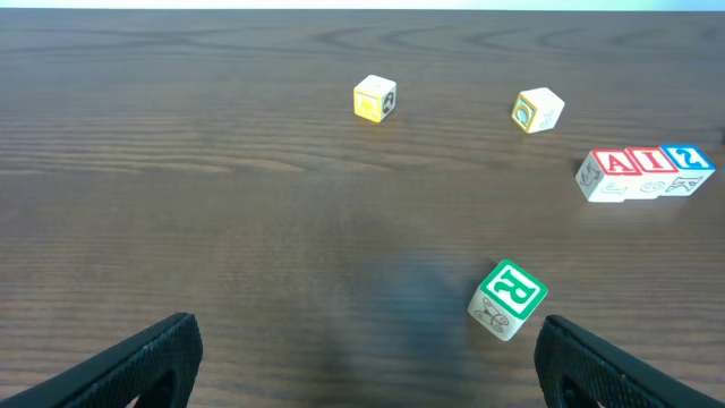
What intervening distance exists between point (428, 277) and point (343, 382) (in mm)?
86

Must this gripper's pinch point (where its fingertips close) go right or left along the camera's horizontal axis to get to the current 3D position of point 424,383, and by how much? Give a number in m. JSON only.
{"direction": "right", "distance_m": 0.033}

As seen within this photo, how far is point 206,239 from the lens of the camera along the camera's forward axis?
26.4cm

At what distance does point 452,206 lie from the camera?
0.29m

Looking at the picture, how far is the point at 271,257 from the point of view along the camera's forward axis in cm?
25.5

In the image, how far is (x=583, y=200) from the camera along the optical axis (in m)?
0.30

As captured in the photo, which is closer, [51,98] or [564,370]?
[564,370]

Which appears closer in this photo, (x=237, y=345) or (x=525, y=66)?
(x=237, y=345)

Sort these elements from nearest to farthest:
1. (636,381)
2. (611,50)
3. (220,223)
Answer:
1. (636,381)
2. (220,223)
3. (611,50)

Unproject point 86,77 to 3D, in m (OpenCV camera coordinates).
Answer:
(-0.312, -0.142, 0.406)

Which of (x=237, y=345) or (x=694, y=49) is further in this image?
(x=694, y=49)

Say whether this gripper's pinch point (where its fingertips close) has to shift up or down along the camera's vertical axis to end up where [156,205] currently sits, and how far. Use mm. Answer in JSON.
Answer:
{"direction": "up", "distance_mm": 33}

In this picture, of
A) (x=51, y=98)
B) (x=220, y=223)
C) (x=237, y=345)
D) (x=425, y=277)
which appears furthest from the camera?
(x=51, y=98)

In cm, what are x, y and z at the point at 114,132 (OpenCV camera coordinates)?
(-23.6, -6.8, 34.3)

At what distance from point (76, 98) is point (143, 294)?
0.27m

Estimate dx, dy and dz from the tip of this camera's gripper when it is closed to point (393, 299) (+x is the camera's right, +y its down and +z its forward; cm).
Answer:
(1.9, 2.7, 14.1)

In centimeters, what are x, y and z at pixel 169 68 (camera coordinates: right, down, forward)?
(-22.7, -15.7, 42.2)

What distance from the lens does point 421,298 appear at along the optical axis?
23.7 centimetres

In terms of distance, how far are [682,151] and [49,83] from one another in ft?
2.02

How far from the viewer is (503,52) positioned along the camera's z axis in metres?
0.46

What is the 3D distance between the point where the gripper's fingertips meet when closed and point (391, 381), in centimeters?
12.6

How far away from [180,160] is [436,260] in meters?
0.23

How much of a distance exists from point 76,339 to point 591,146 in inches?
16.70

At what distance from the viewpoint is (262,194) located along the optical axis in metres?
0.29

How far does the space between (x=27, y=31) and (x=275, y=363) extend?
57.6 centimetres

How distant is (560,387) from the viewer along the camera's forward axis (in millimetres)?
84

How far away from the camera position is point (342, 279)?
0.805 feet
